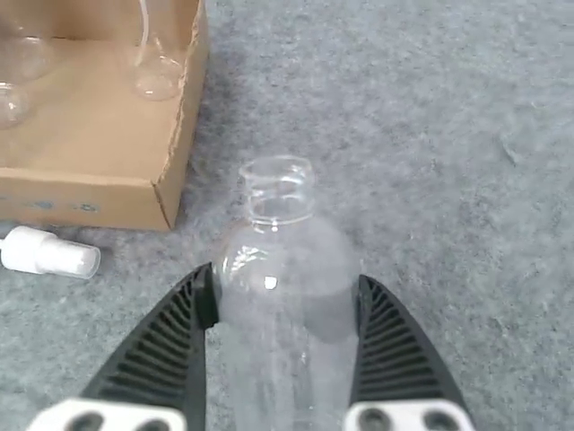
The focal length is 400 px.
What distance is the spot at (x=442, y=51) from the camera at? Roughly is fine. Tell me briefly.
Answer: In camera coordinates, the spot at (x=442, y=51) has a depth of 31 cm.
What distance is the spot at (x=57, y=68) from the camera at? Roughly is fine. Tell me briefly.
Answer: In camera coordinates, the spot at (x=57, y=68) has a depth of 29 cm.
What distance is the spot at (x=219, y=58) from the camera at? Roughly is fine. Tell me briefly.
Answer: In camera coordinates, the spot at (x=219, y=58) has a depth of 30 cm.
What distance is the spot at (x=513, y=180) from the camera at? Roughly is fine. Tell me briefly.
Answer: In camera coordinates, the spot at (x=513, y=180) has a depth of 26 cm.
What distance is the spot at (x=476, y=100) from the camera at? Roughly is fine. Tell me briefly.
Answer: In camera coordinates, the spot at (x=476, y=100) has a depth of 29 cm.
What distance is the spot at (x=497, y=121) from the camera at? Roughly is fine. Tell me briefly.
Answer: In camera coordinates, the spot at (x=497, y=121) has a depth of 28 cm.
